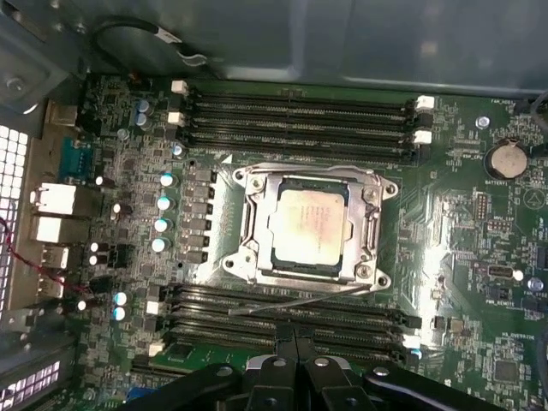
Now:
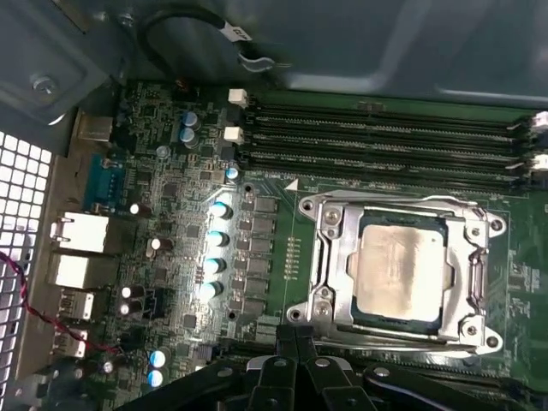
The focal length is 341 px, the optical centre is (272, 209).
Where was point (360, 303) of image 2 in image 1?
[278, 253]
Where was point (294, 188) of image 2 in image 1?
[229, 162]
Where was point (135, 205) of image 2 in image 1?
[100, 178]
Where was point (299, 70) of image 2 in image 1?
[232, 63]
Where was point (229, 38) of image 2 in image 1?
[164, 41]
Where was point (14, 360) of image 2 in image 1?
[6, 296]
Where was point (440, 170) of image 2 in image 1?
[347, 145]
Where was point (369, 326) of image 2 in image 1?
[285, 271]
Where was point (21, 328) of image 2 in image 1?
[10, 271]
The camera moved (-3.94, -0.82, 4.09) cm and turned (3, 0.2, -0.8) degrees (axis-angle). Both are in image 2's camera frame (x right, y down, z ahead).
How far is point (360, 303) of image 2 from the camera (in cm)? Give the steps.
Same point in image 1: (278, 253)
Lens distortion: small
Corrected for the turn = (278, 253) rotated by (-3, -0.2, 0.8) degrees = (276, 271)
Shift in x = 276 - 360 = -84 px
Pixels from centre = 276 - 272 = 4 px
Depth = (focal length · move right - pixels from centre · move ahead) / shift = (341 · (-3.94) - 4 · 4.09) / (-84) = (-1343.54 - 16.36) / (-84) = -1359.9 / (-84) = 16.2 cm
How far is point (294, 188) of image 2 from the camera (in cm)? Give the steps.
Same point in image 1: (229, 162)
Lens distortion: small
Corrected for the turn = (229, 162) rotated by (-3, -0.2, 0.8) degrees = (229, 179)
Shift in x = 229 - 294 = -65 px
Pixels from centre = 229 - 272 = -43 px
Depth = (focal length · move right - pixels from centre · move ahead) / shift = (341 · (-3.94) - (-43) · 4.09) / (-65) = (-1343.54 - (-175.87)) / (-65) = -1167.67 / (-65) = 18.0 cm
